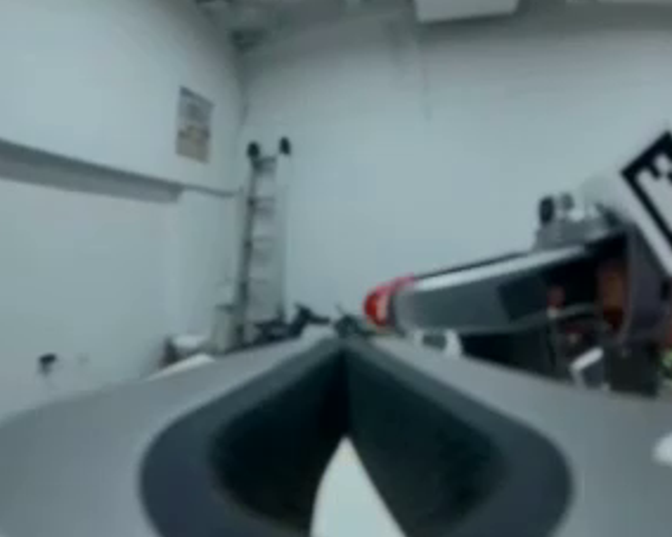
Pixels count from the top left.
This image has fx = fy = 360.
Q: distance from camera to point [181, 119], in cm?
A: 246.0 cm
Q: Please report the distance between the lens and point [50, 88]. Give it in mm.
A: 1413 mm
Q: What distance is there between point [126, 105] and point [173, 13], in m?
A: 0.975 m
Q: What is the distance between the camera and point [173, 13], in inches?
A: 85.3 in
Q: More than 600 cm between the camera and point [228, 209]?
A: no
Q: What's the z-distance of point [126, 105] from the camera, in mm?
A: 1937 mm
